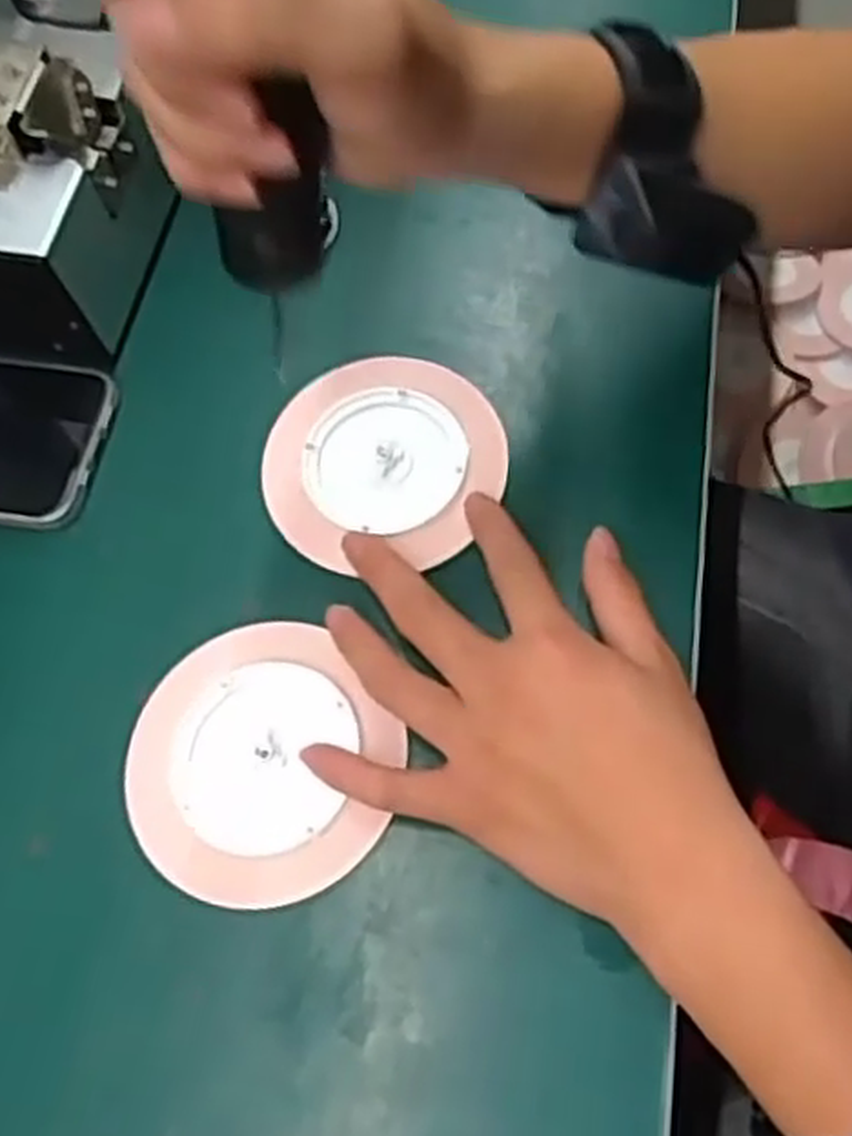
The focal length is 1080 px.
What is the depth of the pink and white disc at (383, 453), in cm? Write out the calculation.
Opposite edges: (261, 465), (509, 465)
True size ≈ 10.5 cm
Size in the image = 509 - 261 = 248 px
Distance from the camera = focal length × true size / size in the image = 1080 × 10.5 / 248 = 45.7 cm
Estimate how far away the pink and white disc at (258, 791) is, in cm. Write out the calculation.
Opposite edges: (265, 622), (265, 910)
True size ≈ 10.7 cm
Size in the image = 910 - 622 = 288 px
Distance from the camera = focal length × true size / size in the image = 1080 × 10.7 / 288 = 40.1 cm
